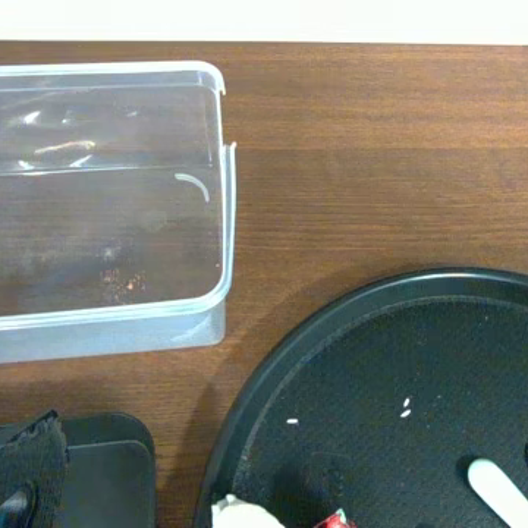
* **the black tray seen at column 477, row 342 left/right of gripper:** right
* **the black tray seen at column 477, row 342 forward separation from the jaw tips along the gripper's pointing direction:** 0.215 metres
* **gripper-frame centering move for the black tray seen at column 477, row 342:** right by 0.128 metres, down by 0.130 metres
